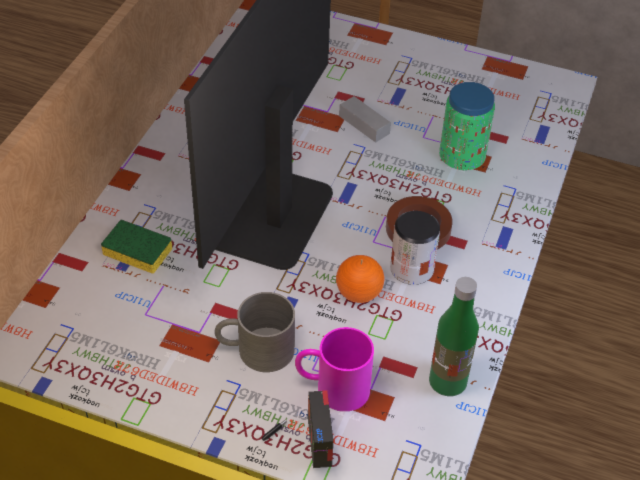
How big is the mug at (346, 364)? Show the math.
True span ~ 11.1 cm
Opposite edges: (318, 390), (372, 342)
Span in pixels = sqrt((372 - 318)**2 + (390 - 342)**2) = 72 px
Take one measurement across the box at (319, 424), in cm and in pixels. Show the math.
True span ~ 10.8 cm
Opposite edges: (316, 391), (324, 466)
Span in pixels = sqrt((324 - 316)**2 + (466 - 391)**2) = 75 px
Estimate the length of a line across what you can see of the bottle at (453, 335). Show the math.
True span ~ 5.8 cm
Opposite edges: (437, 333), (476, 340)
Span in pixels = sqrt((476 - 437)**2 + (340 - 333)**2) = 40 px
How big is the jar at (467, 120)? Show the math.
True span ~ 16.0 cm
Opposite edges: (461, 169), (473, 82)
Span in pixels = sqrt((473 - 461)**2 + (169 - 82)**2) = 88 px
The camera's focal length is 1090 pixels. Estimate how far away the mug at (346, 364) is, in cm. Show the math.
Distance = focal length * true span / span in pixels = 1090 * 11.1 / 72 = 168.0 cm
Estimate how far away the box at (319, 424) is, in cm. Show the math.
Distance = focal length * true span / span in pixels = 1090 * 10.8 / 75 = 157.0 cm
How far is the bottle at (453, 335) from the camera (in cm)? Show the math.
Distance = focal length * true span / span in pixels = 1090 * 5.8 / 40 = 158.1 cm
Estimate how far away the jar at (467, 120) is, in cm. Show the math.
Distance = focal length * true span / span in pixels = 1090 * 16.0 / 88 = 198.2 cm
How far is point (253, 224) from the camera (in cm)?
190.5
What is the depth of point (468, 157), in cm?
199.4
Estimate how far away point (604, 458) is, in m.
2.42
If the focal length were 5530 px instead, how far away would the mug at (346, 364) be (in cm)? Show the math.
Distance = focal length * true span / span in pixels = 5530 * 11.1 / 72 = 852.5 cm
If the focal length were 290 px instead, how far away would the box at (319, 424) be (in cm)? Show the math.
Distance = focal length * true span / span in pixels = 290 * 10.8 / 75 = 41.8 cm
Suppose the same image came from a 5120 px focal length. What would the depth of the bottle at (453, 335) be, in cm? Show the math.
Distance = focal length * true span / span in pixels = 5120 * 5.8 / 40 = 742.4 cm
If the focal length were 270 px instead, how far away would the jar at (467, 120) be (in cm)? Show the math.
Distance = focal length * true span / span in pixels = 270 * 16.0 / 88 = 49.1 cm
